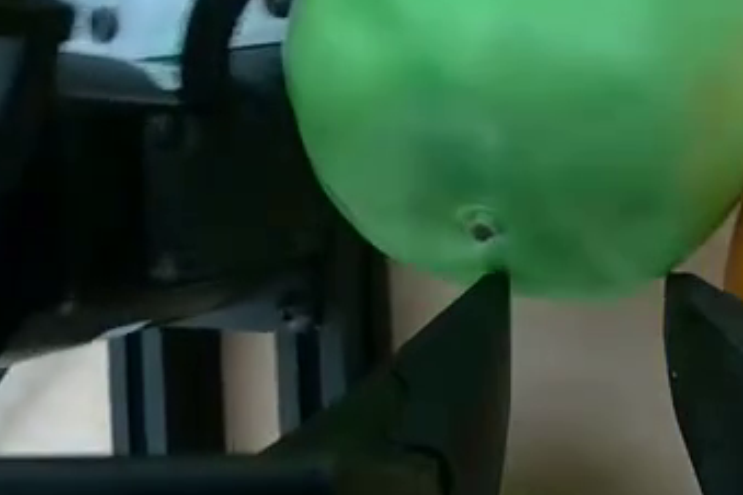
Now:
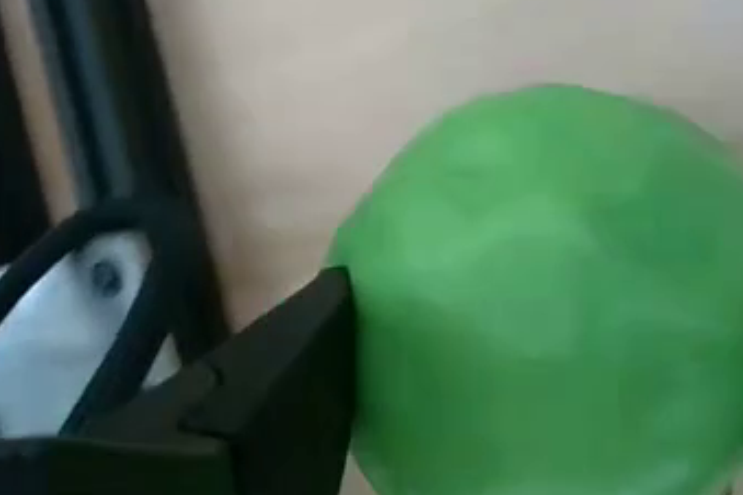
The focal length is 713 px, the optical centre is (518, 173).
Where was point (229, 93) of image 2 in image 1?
out of view
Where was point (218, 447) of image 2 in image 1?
on the gripper
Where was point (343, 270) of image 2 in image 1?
on the gripper
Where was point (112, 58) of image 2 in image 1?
out of view
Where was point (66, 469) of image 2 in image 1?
on the gripper
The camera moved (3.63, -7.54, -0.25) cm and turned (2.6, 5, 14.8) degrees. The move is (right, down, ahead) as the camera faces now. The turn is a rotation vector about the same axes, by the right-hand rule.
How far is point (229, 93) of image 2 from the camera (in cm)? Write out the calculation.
In image 1: out of view, so can't triangulate
Depth by eye ≈ 17.4 cm
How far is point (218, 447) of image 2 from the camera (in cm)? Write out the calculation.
In image 1: it moves with the camera, so can't triangulate
Depth by eye ≈ 6.0 cm
